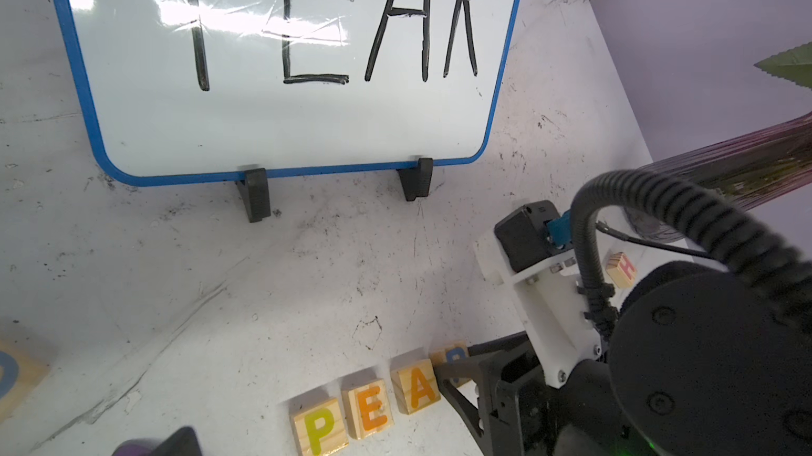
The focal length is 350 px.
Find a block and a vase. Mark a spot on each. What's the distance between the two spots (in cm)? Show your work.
Block: pixel (319, 426), depth ≈ 22.4 cm
Vase: pixel (757, 166), depth ≈ 38.1 cm
Gap across the image ≈ 48.3 cm
Depth gap = 38.1 - 22.4 = 15.7 cm
Straight-line distance = √(gap across the image² + depth gap²) = √(48.3² + 15.7²) = 50.8 cm
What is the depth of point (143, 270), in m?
0.22
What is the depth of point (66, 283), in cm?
19.8
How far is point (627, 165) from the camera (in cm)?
52.6
